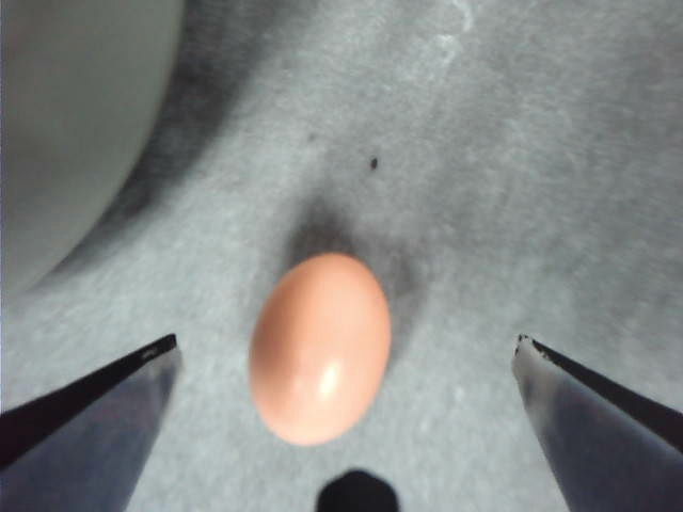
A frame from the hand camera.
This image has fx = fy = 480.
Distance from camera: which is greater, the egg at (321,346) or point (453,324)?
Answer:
point (453,324)
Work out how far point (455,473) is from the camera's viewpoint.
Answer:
17.2 centimetres
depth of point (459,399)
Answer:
17.2 centimetres
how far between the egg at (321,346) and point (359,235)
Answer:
4.9 centimetres
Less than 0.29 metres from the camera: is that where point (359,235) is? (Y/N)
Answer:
Y
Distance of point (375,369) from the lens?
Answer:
14.5 centimetres
